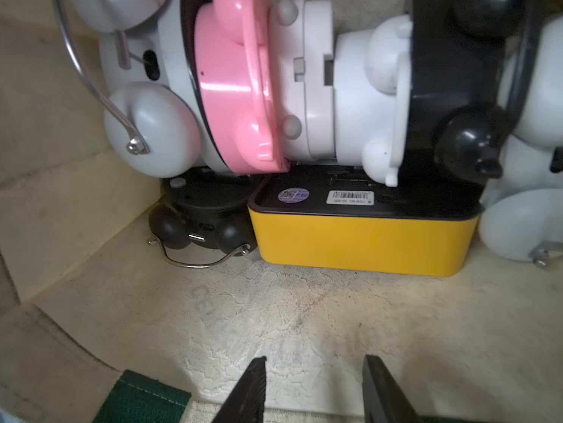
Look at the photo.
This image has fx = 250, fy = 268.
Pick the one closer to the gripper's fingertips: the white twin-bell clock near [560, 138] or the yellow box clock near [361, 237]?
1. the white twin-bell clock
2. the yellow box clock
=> 2. the yellow box clock
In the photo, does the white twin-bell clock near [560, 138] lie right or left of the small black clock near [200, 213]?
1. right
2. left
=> 1. right
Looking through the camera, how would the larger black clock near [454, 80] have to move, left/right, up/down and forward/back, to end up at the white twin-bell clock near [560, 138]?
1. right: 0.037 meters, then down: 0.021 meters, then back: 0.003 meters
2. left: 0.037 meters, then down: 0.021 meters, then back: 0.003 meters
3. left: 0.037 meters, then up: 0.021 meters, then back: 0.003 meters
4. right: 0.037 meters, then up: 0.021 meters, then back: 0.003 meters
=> 1. right: 0.037 meters, then down: 0.021 meters, then back: 0.003 meters
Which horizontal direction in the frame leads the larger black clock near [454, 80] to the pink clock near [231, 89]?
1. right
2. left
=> 2. left
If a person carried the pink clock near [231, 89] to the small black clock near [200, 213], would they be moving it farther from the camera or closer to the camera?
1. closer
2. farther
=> 2. farther
